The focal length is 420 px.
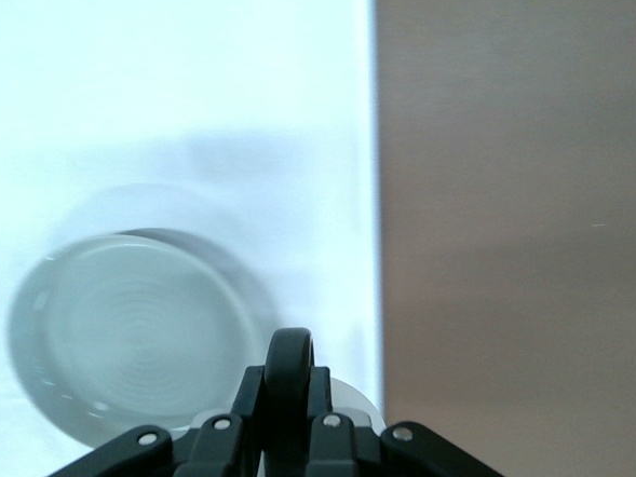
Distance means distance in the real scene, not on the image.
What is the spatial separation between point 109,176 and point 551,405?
36.4 centimetres

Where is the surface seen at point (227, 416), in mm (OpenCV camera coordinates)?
(-26, 51, 119)

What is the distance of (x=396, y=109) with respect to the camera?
265mm

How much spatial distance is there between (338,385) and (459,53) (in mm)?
206

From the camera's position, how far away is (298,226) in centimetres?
28.5

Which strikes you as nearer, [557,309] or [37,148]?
[37,148]

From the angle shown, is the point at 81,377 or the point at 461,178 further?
the point at 81,377

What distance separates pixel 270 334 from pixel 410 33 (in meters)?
0.222

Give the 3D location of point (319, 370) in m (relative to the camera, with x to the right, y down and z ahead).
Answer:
(0.000, 0.049, 0.153)

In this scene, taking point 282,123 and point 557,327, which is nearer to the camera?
point 282,123

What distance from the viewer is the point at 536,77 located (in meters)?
0.257

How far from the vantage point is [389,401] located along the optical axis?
32.3 cm

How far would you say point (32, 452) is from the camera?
1.130 ft

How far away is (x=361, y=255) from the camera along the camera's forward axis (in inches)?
11.39

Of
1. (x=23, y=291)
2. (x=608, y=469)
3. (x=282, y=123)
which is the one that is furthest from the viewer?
(x=608, y=469)

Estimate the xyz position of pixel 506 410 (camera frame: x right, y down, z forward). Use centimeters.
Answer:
(14.6, 13.3, 32.2)

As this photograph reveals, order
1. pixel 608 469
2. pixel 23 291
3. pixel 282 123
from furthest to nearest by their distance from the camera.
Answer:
pixel 608 469 → pixel 23 291 → pixel 282 123

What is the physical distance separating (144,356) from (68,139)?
0.532 ft

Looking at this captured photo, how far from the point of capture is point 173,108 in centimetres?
26.6

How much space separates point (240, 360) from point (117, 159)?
0.165 metres

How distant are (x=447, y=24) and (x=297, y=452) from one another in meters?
0.244

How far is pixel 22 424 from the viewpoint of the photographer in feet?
1.107

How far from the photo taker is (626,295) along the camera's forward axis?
0.962ft
